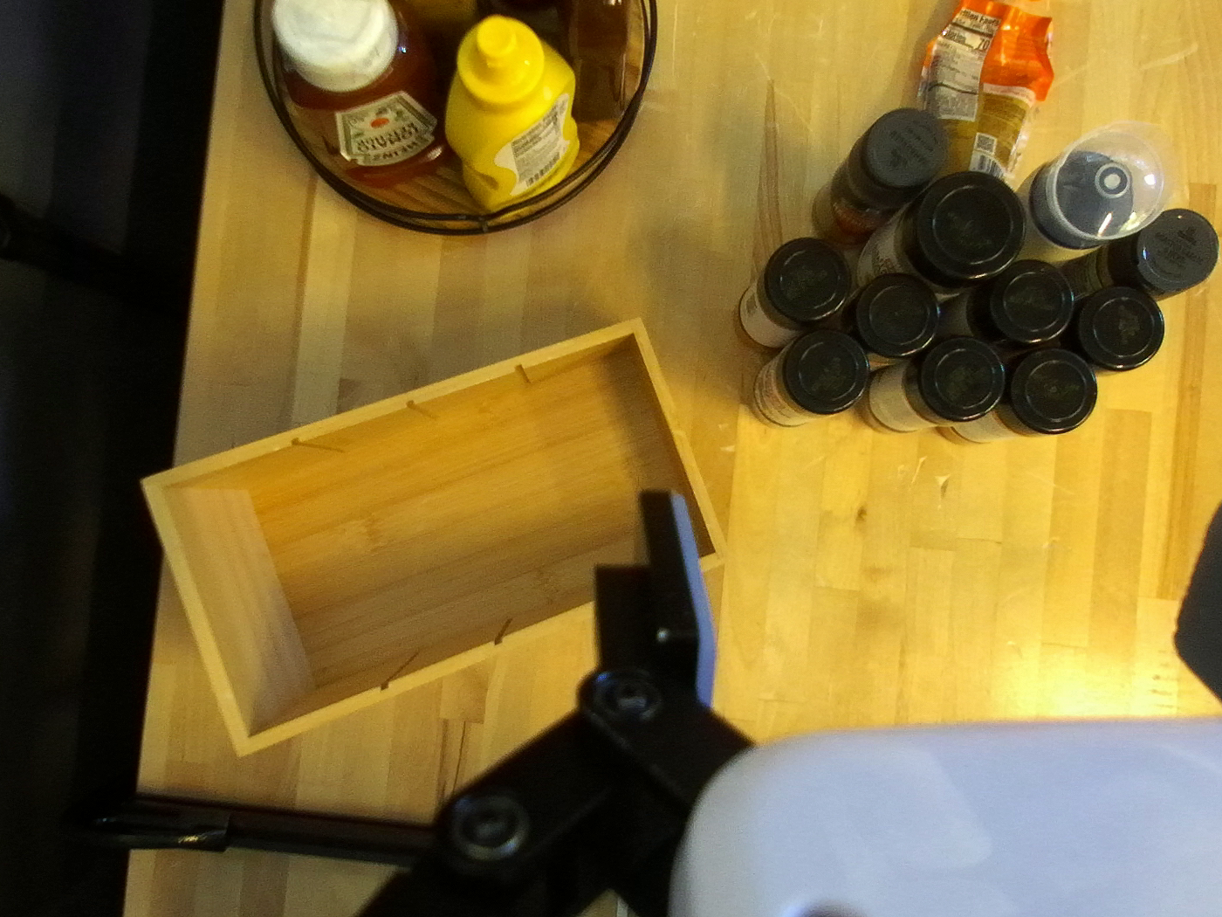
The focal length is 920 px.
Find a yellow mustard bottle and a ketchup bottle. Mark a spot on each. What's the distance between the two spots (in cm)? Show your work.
Yellow mustard bottle: at (511, 114), depth ≈ 43.6 cm
Ketchup bottle: at (361, 80), depth ≈ 43.0 cm
Offset across the image ≈ 7.1 cm
Depth offset = 43.6 − 43.0 = 0.6 cm
Distance = √(offset across the image² + depth offset²) = √(7.1² + 0.6²) = 7.1 cm
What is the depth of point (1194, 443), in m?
0.57
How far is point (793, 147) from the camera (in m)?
0.58
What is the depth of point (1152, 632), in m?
0.56
